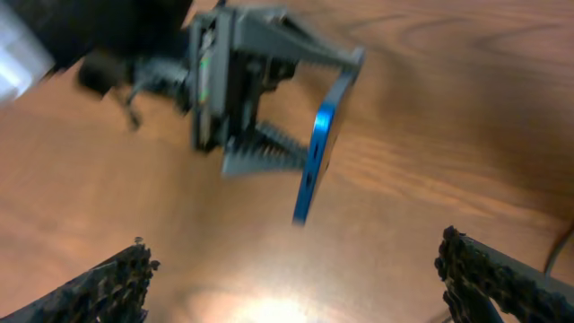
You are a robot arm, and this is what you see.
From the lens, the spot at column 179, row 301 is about 418 mm away.
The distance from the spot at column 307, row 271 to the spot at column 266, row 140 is 221 mm.
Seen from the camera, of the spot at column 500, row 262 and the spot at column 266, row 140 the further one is the spot at column 266, row 140.
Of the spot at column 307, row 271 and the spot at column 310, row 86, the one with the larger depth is the spot at column 310, row 86.
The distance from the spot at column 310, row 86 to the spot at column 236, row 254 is 278 mm.
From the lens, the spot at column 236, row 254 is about 418 mm away.
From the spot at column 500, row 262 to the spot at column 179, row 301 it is 441 mm.
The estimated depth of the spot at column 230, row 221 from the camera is 432 mm.
